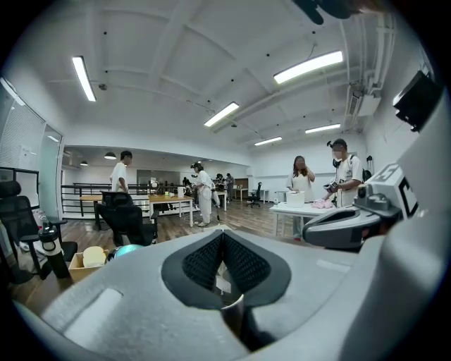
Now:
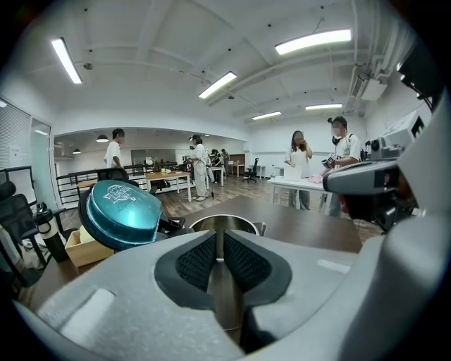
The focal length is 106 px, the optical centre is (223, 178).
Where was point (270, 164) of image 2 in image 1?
[273, 190]
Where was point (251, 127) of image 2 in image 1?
[253, 152]
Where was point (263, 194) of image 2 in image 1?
[267, 219]
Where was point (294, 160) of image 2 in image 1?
[296, 185]
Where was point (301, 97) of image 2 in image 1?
[301, 121]
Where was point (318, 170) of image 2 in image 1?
[321, 195]
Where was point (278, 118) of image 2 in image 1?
[279, 142]
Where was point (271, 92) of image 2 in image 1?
[272, 118]
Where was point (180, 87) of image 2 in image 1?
[187, 115]
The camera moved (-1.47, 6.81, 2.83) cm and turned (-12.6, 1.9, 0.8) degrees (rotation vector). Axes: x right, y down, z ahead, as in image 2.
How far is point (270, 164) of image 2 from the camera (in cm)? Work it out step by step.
In image 1: (273, 190)
Lens distortion: small
Corrected for the turn = (273, 190) rotated by (12.6, -1.9, -0.8) degrees = (269, 166)
Parallax in y = 166 - 164 = 2 px, too small to triangulate
Depth ≈ 532.6 cm
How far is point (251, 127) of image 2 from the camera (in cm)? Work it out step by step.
In image 1: (253, 152)
Lens distortion: small
Corrected for the turn = (253, 152) rotated by (12.6, -1.9, -0.8) degrees = (251, 125)
Parallax in y = 125 - 127 = -2 px, too small to triangulate
Depth ≈ 552.8 cm
